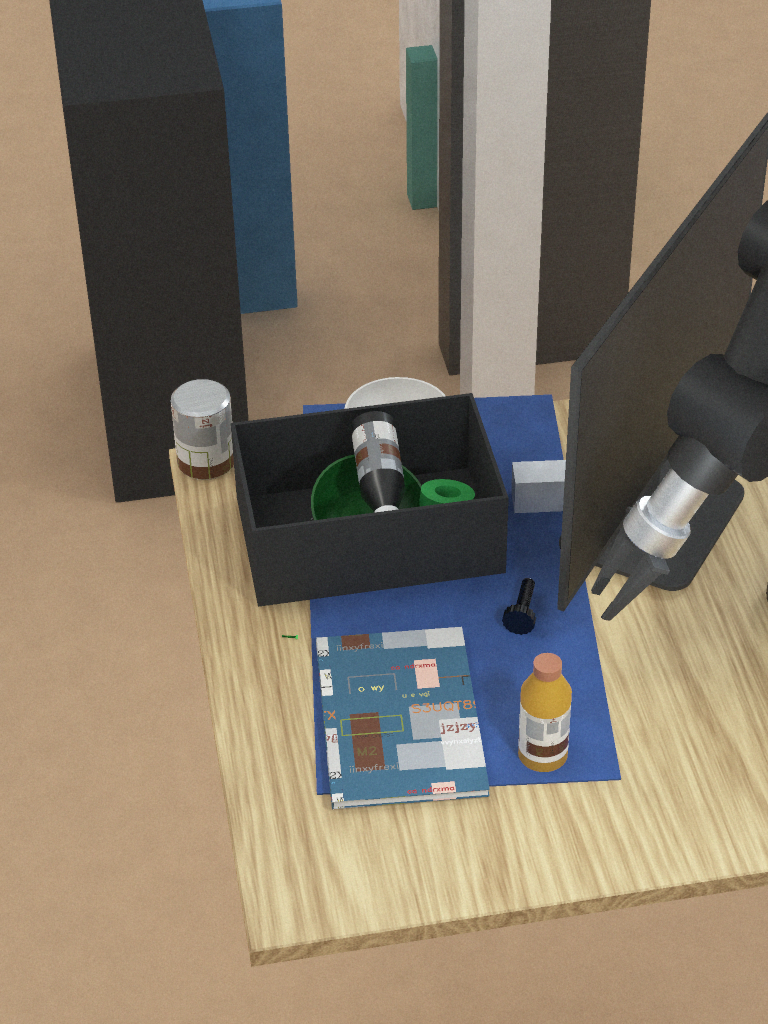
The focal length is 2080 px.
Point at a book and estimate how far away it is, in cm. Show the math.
Location: (400, 718)
Edges: (324, 724), (475, 710)
Apparent size = √((475 − 324)² + (724 − 710)²) = 152 px
Real size ≈ 16.8 cm
Distance from the camera = focal length × real size ÷ apparent size = 2080 × 16.8 ÷ 152 = 229.9 cm
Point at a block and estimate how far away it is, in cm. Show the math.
Location: (538, 486)
Edges: (538, 461), (538, 511)
Apparent size = 511 − 461 = 50 px
Real size ≈ 6.2 cm
Distance from the camera = focal length × real size ÷ apparent size = 2080 × 6.2 ÷ 50 = 257.9 cm
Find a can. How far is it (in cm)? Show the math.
Location: (202, 429)
Edges: (199, 379), (206, 479)
Apparent size = √((206 − 199)² + (479 − 379)²) = 100 px
Real size ≈ 12.6 cm
Distance from the camera = focal length × real size ÷ apparent size = 2080 × 12.6 ÷ 100 = 262.1 cm
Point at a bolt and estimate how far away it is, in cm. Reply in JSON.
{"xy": [521, 611], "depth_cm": 238.6}
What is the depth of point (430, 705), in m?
2.314
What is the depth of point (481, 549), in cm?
245.7
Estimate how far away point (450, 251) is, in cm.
406.9
